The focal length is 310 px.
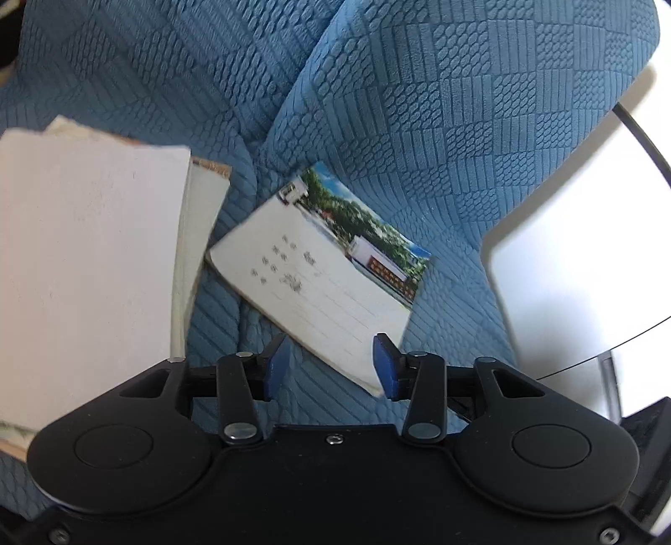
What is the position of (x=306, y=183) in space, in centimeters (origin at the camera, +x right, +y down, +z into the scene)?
(-2.8, -8.6, 31.9)

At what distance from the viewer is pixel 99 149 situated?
0.166 m

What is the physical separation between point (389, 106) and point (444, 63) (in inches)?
2.87

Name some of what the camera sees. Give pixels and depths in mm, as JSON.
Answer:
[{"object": "notebook", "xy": [318, 268], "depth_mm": 274}, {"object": "sofa cover", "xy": [420, 105], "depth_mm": 282}]

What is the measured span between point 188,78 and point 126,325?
0.257 m

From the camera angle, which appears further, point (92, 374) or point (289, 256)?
point (289, 256)

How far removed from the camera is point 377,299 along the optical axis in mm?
292

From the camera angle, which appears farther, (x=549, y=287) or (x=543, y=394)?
(x=549, y=287)

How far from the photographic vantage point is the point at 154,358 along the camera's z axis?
12.6 centimetres

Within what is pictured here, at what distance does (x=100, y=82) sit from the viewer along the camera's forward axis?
0.732 feet

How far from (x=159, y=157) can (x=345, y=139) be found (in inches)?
7.53

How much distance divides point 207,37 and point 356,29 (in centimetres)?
14.2

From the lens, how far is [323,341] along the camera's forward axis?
0.784ft

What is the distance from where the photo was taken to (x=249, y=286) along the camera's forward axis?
0.750 feet

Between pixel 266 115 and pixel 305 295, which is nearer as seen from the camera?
pixel 305 295

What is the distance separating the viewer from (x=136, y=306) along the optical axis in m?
0.135

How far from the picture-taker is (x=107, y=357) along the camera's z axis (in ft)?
0.373

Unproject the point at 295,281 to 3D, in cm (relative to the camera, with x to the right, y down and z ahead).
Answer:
(-3.1, 1.3, 25.4)
